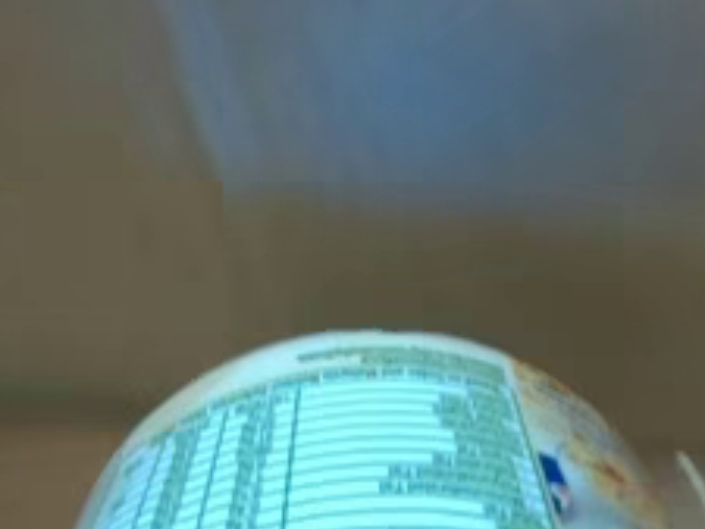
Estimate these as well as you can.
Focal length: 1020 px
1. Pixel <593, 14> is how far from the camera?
Estimated at 0.207 m.
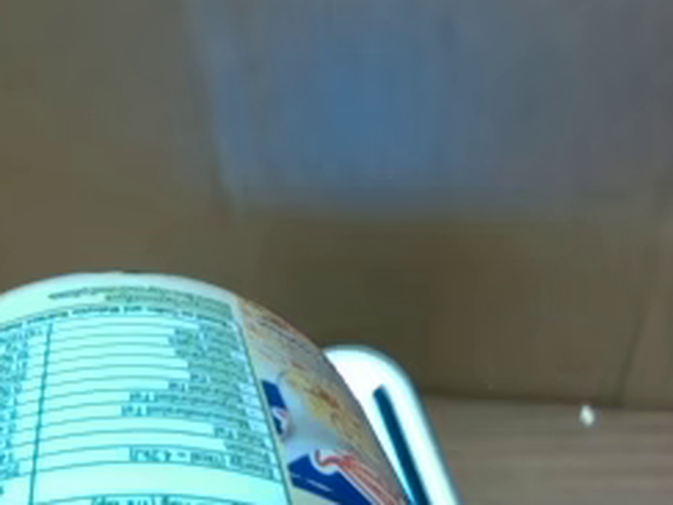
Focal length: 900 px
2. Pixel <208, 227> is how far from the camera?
Estimated at 0.347 m.
